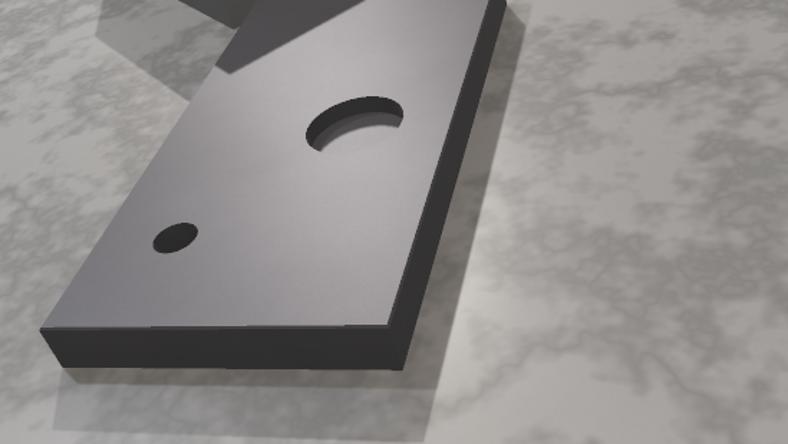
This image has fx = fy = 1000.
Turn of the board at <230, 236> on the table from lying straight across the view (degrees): 77
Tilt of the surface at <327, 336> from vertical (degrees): 0
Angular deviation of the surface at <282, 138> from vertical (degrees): 90
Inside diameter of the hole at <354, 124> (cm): 2.6
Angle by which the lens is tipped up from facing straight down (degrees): 54
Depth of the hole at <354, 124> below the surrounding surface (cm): 0.5
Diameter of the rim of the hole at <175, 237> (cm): 1.1
